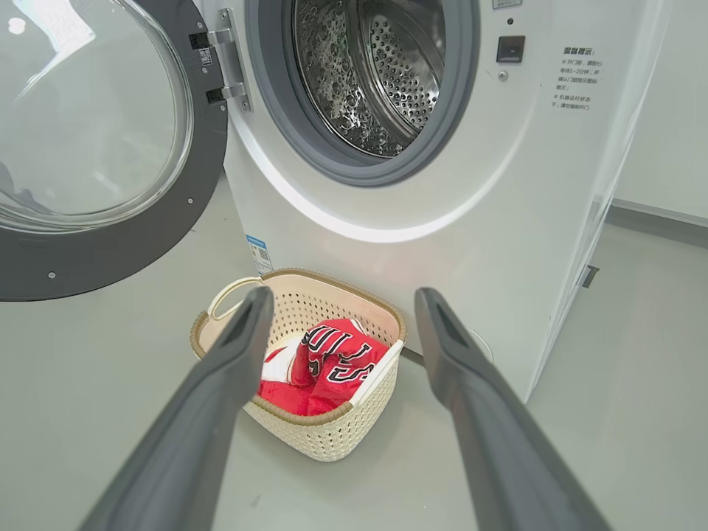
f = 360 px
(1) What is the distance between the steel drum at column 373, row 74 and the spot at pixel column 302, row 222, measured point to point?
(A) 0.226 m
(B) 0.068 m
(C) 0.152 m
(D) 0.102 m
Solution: (A) 0.226 m
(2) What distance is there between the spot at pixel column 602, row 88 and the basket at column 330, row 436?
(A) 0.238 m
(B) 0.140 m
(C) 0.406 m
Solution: (C) 0.406 m
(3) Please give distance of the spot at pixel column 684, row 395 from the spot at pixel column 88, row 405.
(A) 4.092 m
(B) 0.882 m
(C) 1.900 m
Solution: (B) 0.882 m
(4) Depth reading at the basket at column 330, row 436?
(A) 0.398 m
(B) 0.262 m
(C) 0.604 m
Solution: (A) 0.398 m
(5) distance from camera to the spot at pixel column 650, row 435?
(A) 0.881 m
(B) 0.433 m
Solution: (B) 0.433 m
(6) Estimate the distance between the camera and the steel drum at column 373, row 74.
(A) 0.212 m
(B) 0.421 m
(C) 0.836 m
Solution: (B) 0.421 m
